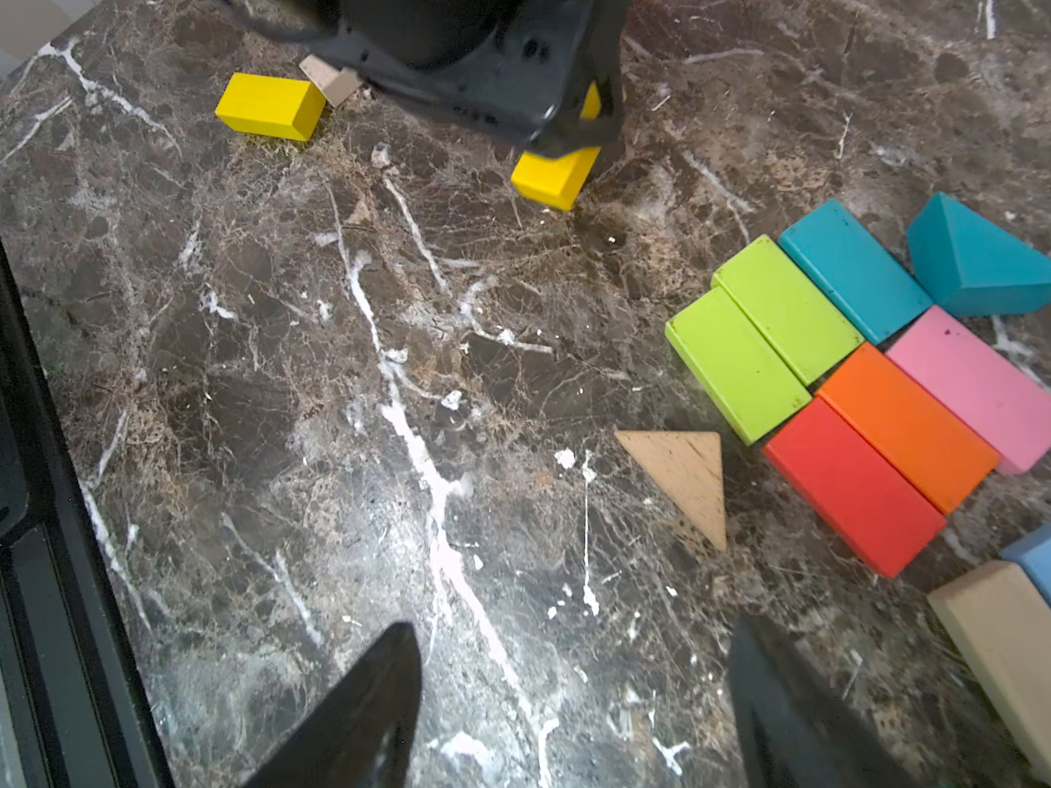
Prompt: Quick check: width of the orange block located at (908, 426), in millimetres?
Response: 30 millimetres

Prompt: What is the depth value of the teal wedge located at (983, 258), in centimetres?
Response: 18.4 centimetres

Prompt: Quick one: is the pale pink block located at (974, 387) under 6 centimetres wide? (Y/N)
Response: Y

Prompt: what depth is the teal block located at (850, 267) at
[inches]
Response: 8.2 inches

